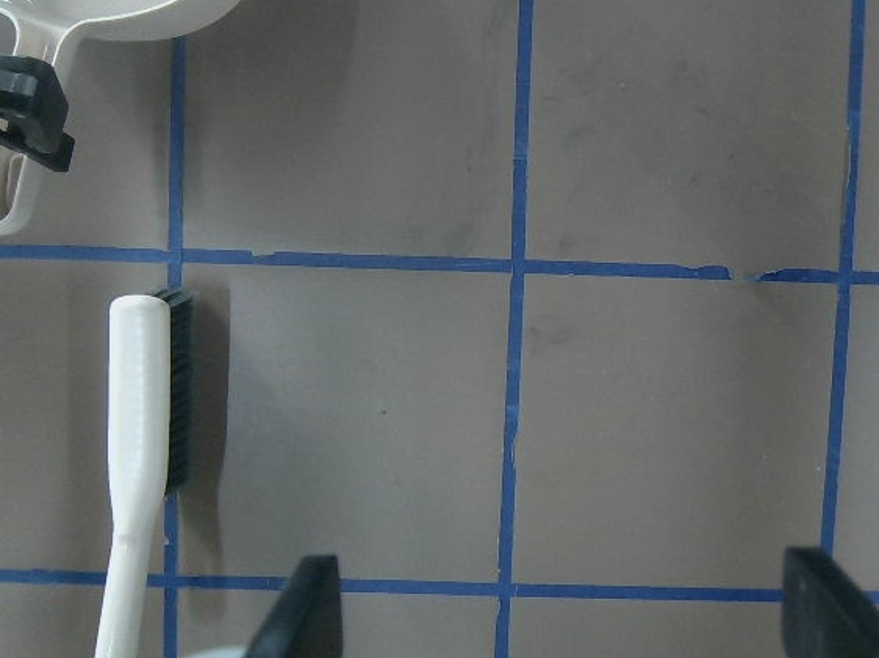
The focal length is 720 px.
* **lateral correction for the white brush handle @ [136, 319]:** Left
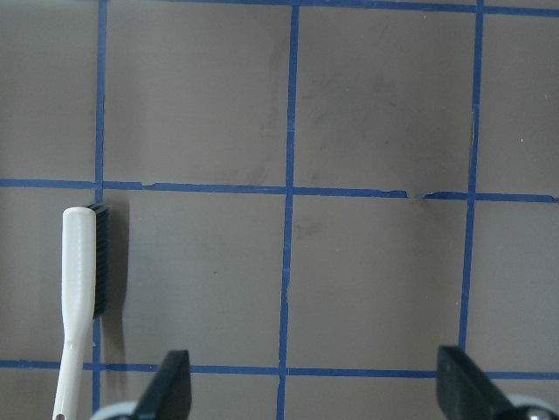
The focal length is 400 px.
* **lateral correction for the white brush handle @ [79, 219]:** Left
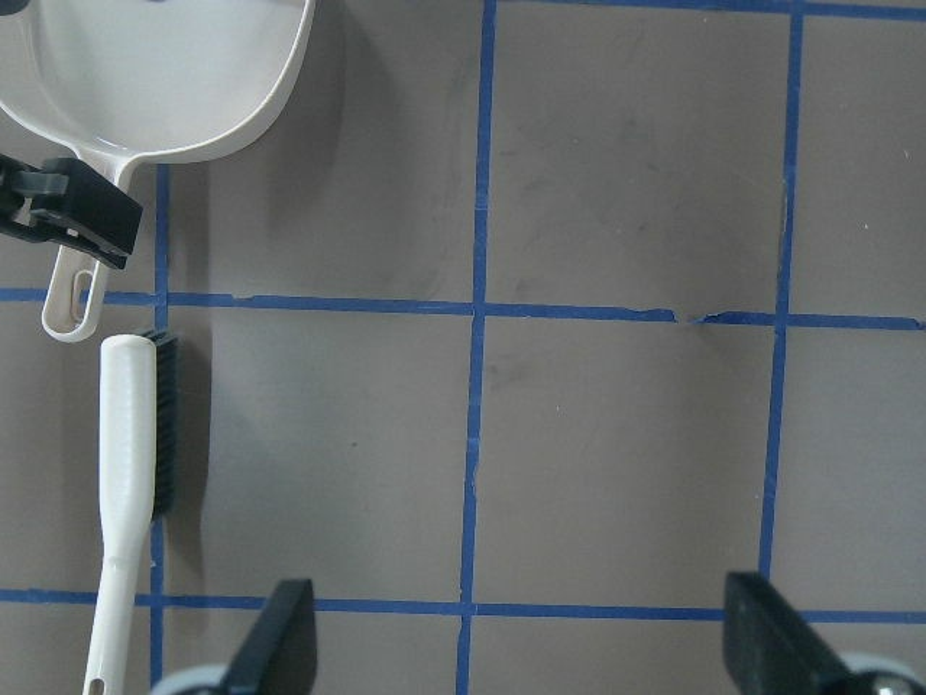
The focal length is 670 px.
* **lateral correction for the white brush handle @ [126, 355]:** Left
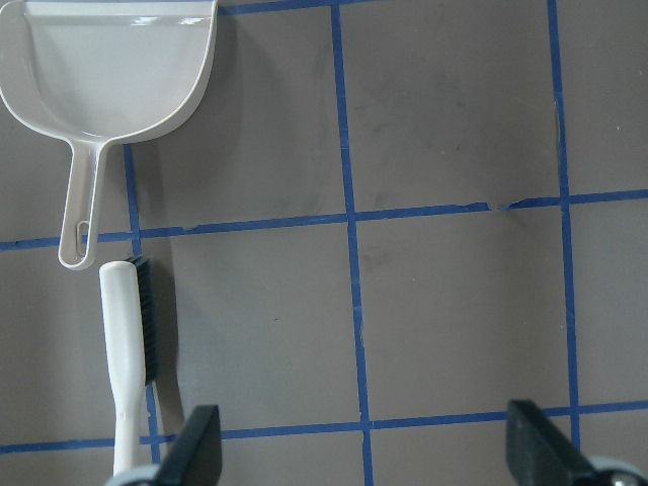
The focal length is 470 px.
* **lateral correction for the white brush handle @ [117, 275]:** Left
